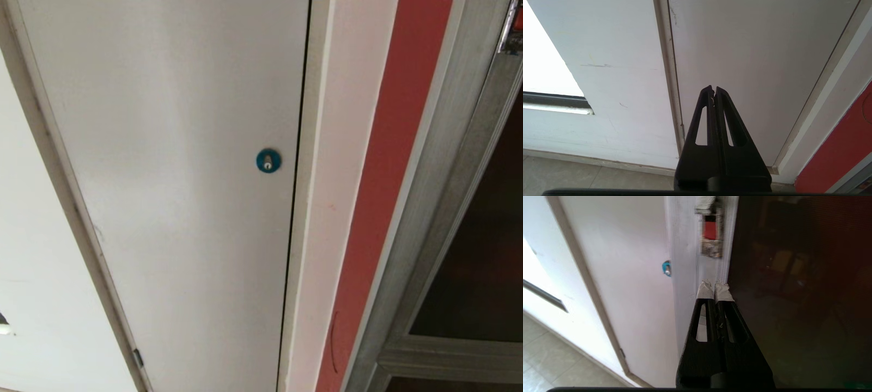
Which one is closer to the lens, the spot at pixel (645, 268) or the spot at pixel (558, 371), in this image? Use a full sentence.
Of the spot at pixel (645, 268) and the spot at pixel (558, 371), nearest the camera position is the spot at pixel (645, 268).
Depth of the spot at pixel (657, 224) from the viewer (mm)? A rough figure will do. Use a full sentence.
From the viewpoint of this photo, the spot at pixel (657, 224) is 450 mm away.
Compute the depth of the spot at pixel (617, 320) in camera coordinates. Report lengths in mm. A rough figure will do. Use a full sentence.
The estimated depth of the spot at pixel (617, 320) from the camera is 902 mm.
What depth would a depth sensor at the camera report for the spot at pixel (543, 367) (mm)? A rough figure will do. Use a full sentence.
From where the picture was taken, the spot at pixel (543, 367) is about 1471 mm away.
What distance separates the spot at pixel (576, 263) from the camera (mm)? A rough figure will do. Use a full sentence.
From where the picture was taken, the spot at pixel (576, 263) is about 740 mm away.
